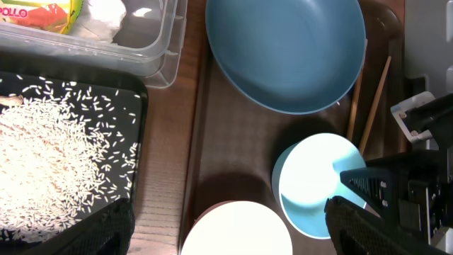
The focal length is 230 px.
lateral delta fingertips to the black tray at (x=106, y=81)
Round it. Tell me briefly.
Approximately 13 cm to the left.

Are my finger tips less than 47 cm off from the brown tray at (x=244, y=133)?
yes

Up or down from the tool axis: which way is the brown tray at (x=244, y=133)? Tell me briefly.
It's down.

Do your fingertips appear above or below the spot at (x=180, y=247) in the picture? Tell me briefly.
The fingertips appear above the spot at (x=180, y=247) in the picture.

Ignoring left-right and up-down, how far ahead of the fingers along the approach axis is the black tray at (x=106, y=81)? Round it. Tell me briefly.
Approximately 18 cm.

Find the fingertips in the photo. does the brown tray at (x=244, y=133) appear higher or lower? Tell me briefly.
In the photo, the brown tray at (x=244, y=133) appears higher than the fingertips.

